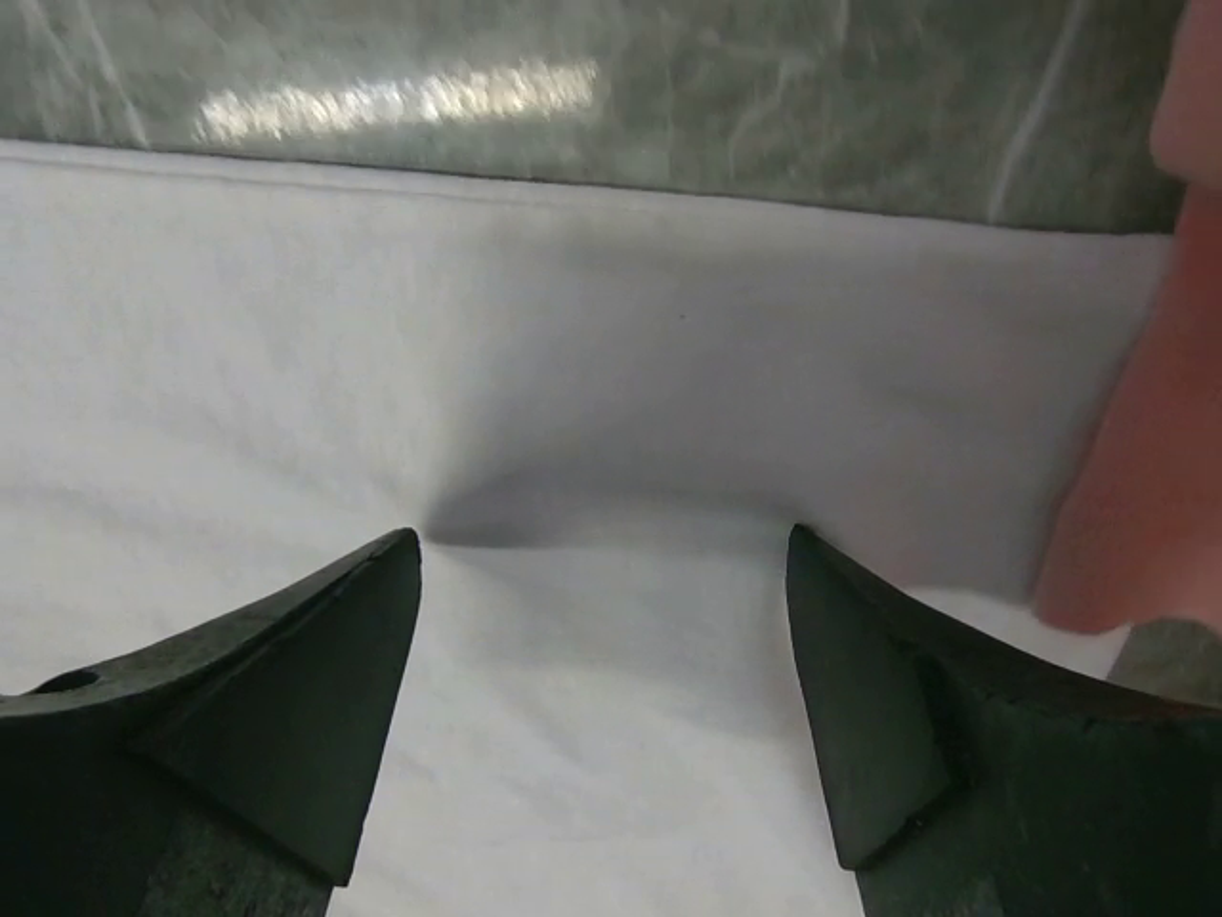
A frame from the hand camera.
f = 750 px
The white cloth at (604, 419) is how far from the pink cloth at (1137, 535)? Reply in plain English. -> About 4 inches apart.
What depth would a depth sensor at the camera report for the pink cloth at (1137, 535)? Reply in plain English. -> Roughly 5 inches.
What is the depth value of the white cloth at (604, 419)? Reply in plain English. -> I'd say 6 inches.
